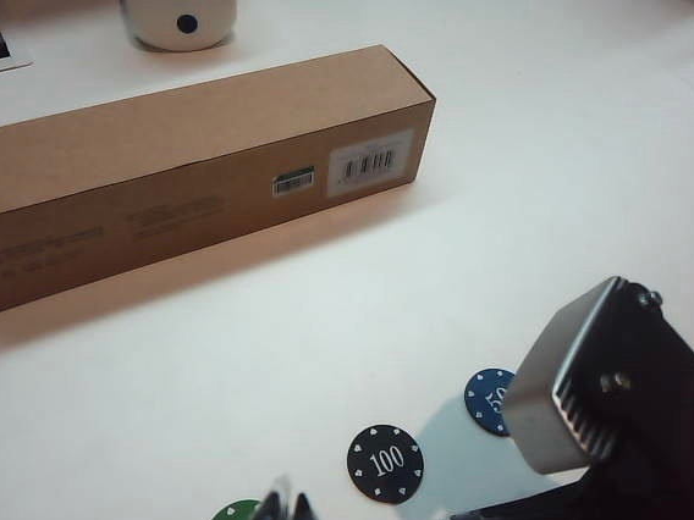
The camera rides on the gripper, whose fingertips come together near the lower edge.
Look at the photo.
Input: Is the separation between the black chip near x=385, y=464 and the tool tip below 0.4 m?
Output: yes
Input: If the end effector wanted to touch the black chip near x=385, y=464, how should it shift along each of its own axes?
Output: 0.031 m to the right, then 0.130 m down, then 0.137 m forward
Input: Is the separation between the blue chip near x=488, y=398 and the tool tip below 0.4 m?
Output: yes
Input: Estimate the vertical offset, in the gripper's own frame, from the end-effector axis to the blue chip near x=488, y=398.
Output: 0.118 m down
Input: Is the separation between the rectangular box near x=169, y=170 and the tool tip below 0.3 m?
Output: yes
